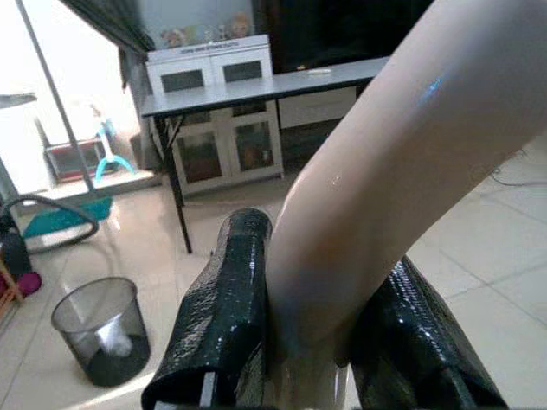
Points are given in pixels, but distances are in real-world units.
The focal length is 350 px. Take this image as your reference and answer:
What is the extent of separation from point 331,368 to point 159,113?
4.306 feet

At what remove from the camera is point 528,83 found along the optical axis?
0.062 m

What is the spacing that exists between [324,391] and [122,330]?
39.69 inches

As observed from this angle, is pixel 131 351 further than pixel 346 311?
Yes

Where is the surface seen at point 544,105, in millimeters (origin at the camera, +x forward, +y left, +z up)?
(64, -49, 18)

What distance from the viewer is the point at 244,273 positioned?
2.34 inches

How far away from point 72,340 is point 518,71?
3.556 ft

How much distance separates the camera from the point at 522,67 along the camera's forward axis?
0.061 m

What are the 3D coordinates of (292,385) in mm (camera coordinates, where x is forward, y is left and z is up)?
(72, -4, -37)

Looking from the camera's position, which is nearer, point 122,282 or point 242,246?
point 242,246

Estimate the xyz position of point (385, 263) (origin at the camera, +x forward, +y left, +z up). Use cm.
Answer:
(5.9, -1.9, -1.0)

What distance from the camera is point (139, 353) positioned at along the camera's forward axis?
100.6 cm

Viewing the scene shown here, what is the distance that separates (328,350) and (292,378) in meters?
0.011

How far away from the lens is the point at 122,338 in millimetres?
948

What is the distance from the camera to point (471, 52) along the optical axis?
62 millimetres

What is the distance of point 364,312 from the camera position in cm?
6.3

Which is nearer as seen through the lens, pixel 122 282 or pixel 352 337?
pixel 352 337

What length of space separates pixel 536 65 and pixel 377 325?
52 mm

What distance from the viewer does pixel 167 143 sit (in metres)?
1.343

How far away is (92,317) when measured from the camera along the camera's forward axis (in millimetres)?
1064

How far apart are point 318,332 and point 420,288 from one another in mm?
20
